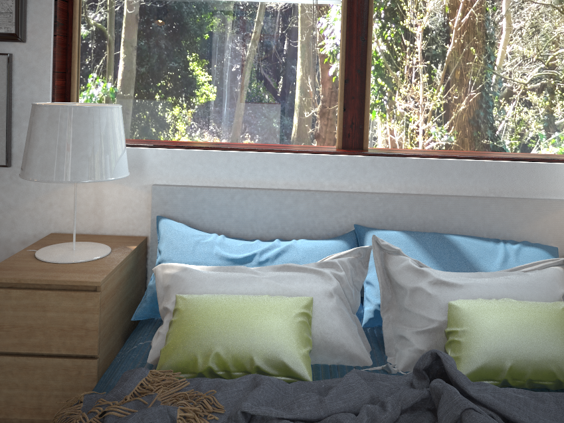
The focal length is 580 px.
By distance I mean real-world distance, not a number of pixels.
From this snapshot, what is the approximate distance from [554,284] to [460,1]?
1299 millimetres

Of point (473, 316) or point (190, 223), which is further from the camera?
point (190, 223)

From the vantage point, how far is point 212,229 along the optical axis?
2.62m

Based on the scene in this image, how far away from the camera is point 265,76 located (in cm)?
265

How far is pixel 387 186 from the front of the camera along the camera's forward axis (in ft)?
8.52

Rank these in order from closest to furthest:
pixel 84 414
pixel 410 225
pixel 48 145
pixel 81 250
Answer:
pixel 84 414
pixel 48 145
pixel 81 250
pixel 410 225

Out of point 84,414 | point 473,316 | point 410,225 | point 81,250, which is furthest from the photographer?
point 410,225

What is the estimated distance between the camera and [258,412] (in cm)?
146

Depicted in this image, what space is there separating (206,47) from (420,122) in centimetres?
106

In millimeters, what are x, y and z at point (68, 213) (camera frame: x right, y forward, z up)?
(-958, 2667, -3)

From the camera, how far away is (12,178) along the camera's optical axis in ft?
8.67

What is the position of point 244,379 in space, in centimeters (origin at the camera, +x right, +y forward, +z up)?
(-10, 166, -44)

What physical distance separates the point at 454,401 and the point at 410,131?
154cm

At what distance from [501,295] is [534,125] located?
3.33 ft

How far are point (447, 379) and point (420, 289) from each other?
0.49 metres

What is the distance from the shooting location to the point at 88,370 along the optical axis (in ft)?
6.95

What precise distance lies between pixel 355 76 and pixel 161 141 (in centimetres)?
96

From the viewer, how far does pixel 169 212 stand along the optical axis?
261 centimetres

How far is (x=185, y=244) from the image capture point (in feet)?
7.83

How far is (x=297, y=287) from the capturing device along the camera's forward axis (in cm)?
209

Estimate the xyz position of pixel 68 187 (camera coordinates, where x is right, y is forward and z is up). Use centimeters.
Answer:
(-95, 264, 11)

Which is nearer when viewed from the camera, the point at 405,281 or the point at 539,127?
the point at 405,281

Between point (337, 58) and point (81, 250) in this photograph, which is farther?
point (337, 58)
